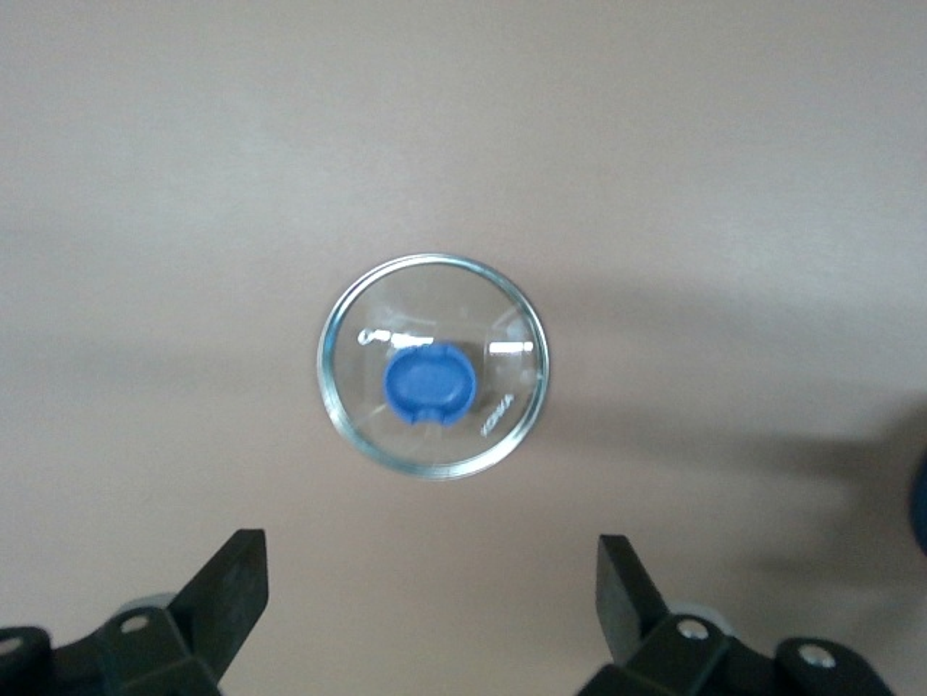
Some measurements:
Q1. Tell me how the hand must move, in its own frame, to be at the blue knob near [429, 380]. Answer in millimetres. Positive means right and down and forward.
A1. (-15, -27, 210)

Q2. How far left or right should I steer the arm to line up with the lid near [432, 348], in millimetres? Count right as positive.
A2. -13

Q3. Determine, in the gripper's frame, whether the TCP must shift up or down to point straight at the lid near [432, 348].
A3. up

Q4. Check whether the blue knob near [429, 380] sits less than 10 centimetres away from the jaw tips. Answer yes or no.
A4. No

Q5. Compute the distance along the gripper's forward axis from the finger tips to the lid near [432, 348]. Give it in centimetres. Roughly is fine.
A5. 21

